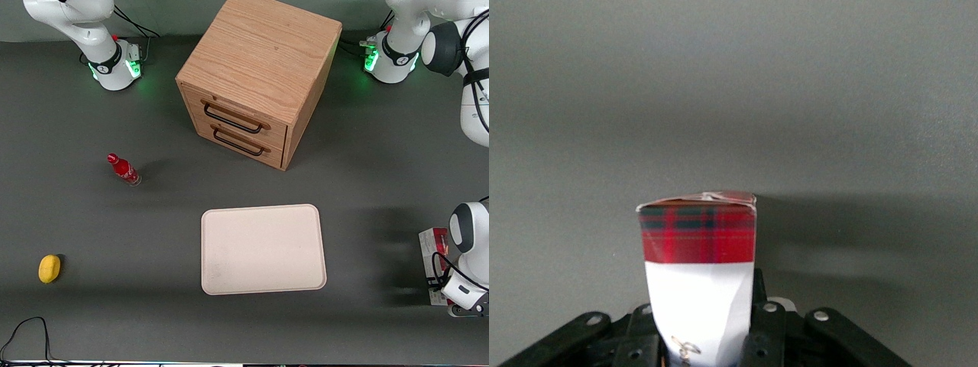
What's the range from the camera to the spot at pixel (963, 26)?
A. 542 millimeters
B. 107 millimeters
C. 183 millimeters
D. 315 millimeters
Answer: C
The spot at pixel (797, 28) is it farther from camera than the box at (699, 264)?
A. No
B. Yes
Answer: B
Give the depth of the spot at pixel (719, 264) relative to the camera.
A. 91 millimeters
B. 155 millimeters
Answer: A
Please give distance of the box at (699, 264) from the spot at pixel (698, 179).
A. 1096 millimeters
B. 236 millimeters
C. 509 millimeters
D. 109 millimeters
Answer: D
Please tell me the depth of the spot at pixel (641, 44) as seen from the camera.
A. 102 millimeters
B. 390 millimeters
C. 760 millimeters
D. 200 millimeters
Answer: D
distance from camera to the spot at pixel (698, 179)?
A. 275 millimeters
B. 196 millimeters
C. 387 millimeters
D. 545 millimeters
Answer: B
